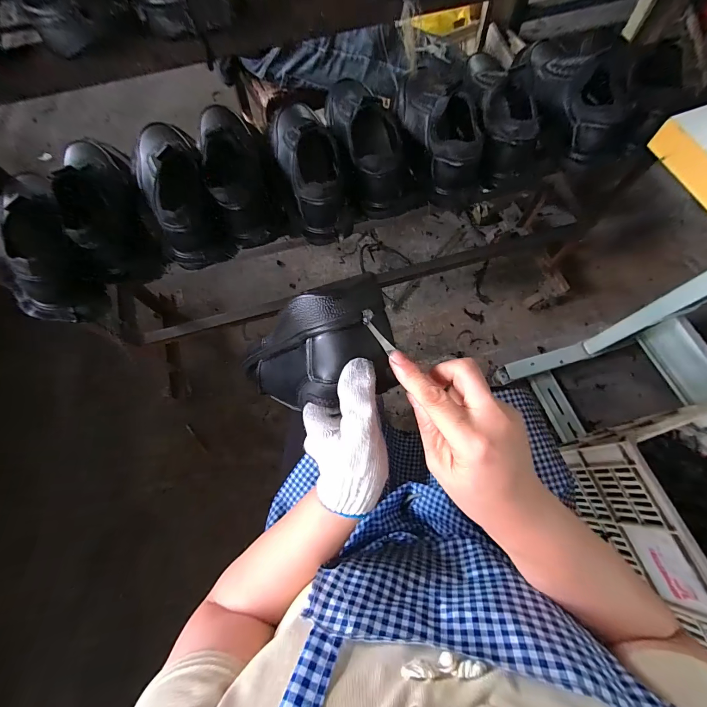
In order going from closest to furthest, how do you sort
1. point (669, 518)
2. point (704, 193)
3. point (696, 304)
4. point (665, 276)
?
point (704, 193) < point (669, 518) < point (696, 304) < point (665, 276)

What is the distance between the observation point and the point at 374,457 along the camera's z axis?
243 millimetres

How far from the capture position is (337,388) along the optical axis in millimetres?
237

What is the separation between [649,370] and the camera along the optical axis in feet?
3.260

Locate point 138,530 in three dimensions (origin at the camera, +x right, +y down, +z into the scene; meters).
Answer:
(-0.612, 0.504, 0.929)

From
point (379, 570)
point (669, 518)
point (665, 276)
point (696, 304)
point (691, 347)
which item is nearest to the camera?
point (379, 570)

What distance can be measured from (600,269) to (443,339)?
29.66 inches

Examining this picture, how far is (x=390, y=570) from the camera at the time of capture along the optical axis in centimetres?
29.0

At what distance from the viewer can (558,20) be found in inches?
69.11

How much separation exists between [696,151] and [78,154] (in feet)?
2.892

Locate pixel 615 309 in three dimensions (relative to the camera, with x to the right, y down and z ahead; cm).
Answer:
(102.5, -17.3, 127.9)

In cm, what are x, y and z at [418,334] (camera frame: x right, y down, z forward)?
(21.5, -6.4, 109.0)

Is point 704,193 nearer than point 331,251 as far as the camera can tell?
Yes

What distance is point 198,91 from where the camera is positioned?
1578 millimetres

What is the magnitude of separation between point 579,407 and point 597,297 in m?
0.587

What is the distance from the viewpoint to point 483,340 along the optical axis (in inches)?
43.05

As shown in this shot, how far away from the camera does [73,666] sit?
0.804 m

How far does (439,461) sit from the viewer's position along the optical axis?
239 mm

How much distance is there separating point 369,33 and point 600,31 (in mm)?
436

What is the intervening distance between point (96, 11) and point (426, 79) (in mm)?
526

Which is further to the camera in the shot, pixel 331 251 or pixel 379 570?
pixel 331 251

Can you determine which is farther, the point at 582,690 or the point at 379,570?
the point at 379,570

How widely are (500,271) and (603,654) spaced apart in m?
1.113
